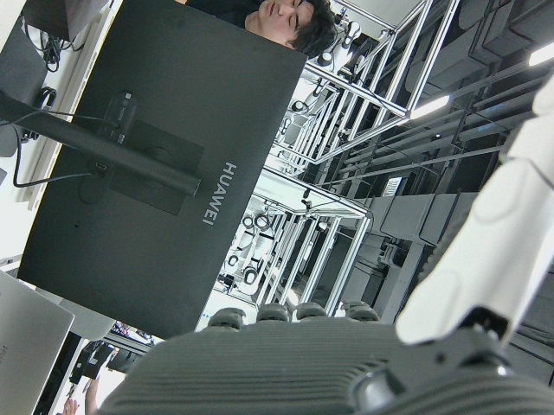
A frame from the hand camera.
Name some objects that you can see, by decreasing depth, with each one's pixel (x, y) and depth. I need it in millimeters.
silver laptop: [34, 329]; 734 mm
black Huawei monitor: [203, 96]; 651 mm

